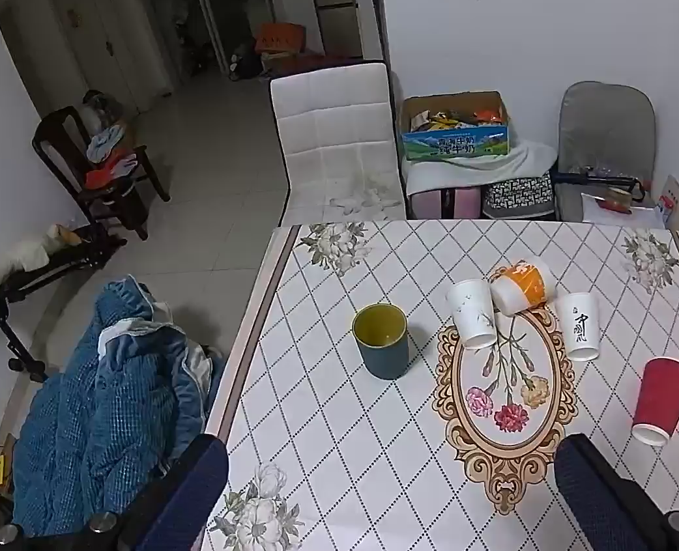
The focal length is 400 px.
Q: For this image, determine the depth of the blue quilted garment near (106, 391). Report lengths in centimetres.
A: 89.9 cm
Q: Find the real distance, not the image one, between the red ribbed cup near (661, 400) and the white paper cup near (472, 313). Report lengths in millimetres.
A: 306 mm
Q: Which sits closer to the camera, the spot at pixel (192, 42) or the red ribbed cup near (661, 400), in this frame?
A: The red ribbed cup near (661, 400)
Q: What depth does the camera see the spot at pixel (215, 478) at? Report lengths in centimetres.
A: 9.3 cm
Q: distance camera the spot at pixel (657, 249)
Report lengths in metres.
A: 0.625 m
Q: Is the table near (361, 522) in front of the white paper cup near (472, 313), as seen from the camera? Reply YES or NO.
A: YES
